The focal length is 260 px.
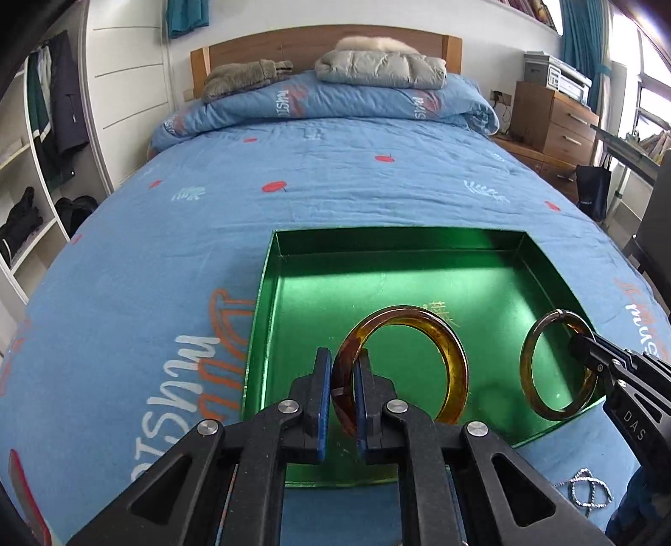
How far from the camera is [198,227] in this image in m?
0.338

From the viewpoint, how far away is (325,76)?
2.707ft

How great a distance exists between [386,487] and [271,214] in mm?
334

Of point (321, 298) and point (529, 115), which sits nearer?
point (321, 298)

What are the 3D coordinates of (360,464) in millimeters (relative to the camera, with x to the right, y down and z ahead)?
(15, 117, 129)

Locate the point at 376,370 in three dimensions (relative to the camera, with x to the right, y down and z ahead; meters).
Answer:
(0.030, 0.070, 0.179)

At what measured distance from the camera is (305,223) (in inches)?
12.94

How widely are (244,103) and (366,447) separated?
115.5 cm

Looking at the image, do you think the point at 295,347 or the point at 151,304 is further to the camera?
the point at 151,304

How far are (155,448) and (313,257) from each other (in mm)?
231

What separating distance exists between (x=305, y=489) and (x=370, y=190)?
0.394 meters

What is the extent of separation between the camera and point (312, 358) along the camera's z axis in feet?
0.616

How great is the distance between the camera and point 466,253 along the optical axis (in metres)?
0.272

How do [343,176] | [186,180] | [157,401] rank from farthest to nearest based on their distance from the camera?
[186,180] > [343,176] > [157,401]

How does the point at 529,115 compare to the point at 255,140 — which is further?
the point at 529,115

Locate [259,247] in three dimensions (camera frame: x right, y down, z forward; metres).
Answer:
(-0.087, -0.029, 0.292)

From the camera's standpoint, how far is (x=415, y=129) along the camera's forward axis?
78.0 cm

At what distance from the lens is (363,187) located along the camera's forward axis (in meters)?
0.407

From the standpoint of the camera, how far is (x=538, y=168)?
1.101 m

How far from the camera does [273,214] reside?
34.6 centimetres

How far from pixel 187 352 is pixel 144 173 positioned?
0.790 m

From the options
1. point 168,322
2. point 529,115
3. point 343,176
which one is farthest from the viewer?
point 529,115

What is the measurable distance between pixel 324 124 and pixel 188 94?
3.924 ft
